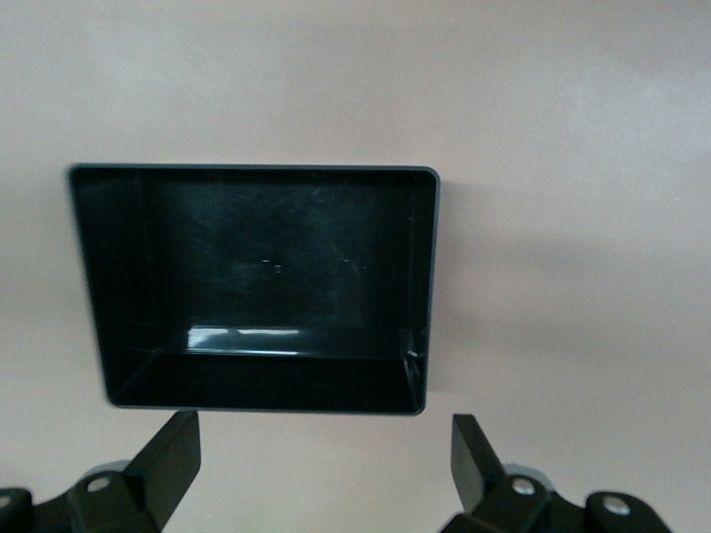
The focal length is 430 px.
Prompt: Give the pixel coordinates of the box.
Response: 257,383

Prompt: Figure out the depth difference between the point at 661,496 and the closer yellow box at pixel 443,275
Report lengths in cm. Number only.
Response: not found

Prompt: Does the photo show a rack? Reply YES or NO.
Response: NO

